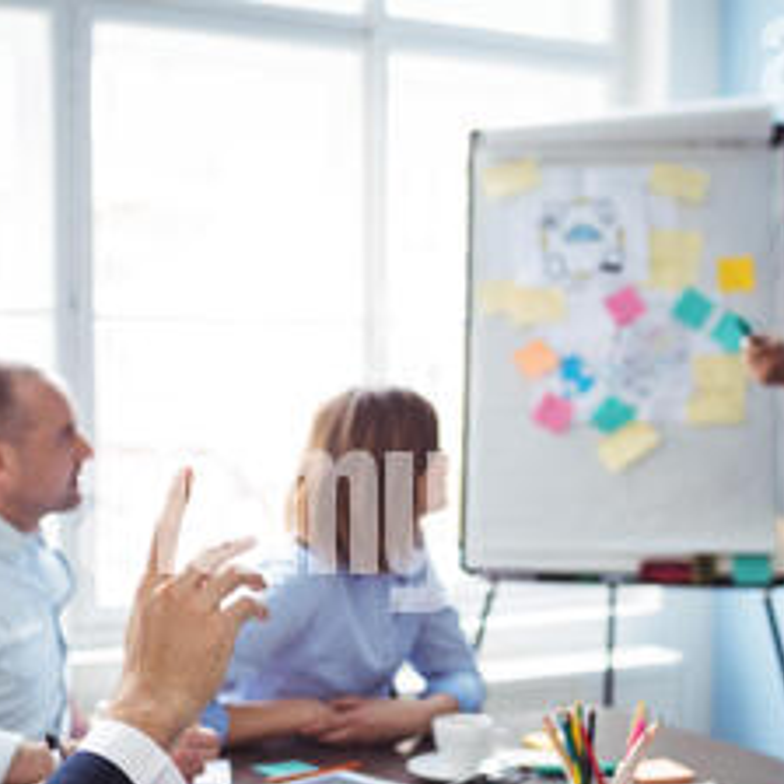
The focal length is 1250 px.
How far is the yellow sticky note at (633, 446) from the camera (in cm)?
268.4
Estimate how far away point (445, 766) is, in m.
1.59
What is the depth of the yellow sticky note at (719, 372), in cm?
265.0
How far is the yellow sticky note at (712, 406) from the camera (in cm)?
264.8
